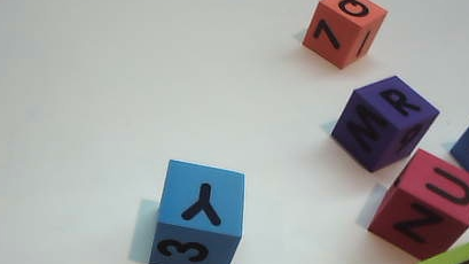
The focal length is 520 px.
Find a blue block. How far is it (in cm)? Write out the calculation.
Location: (196, 240)
Edge pixels: (158, 212), (240, 228)
Span in the image = √((240 - 158)² + (228 - 212)²) = 84 px
Actual span ≈ 4.9 cm
Depth = focal length · actual span / span in the image = 520 · 4.9 / 84 = 30.3 cm
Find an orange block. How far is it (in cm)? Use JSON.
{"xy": [346, 20], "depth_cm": 49.1}
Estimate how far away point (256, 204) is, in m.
0.385
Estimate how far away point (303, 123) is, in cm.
45.6
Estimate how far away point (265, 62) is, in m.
0.507
